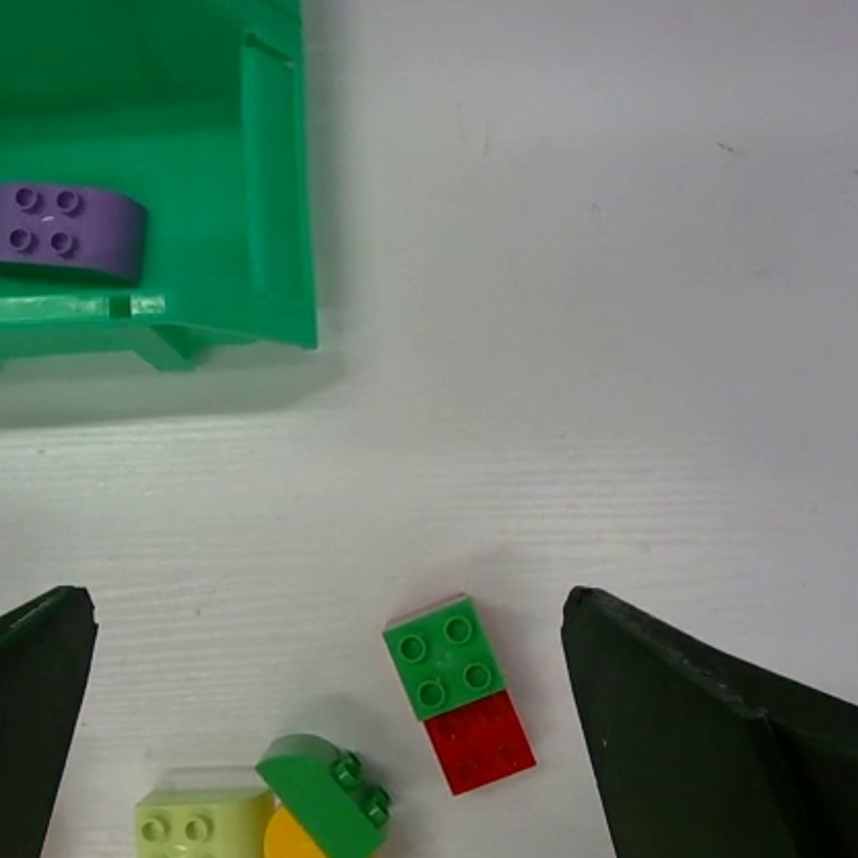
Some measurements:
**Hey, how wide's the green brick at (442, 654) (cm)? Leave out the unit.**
3.0

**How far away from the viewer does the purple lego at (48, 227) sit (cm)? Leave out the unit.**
30.3

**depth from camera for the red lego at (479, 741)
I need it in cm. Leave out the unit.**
27.8

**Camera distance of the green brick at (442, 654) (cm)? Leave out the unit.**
26.5

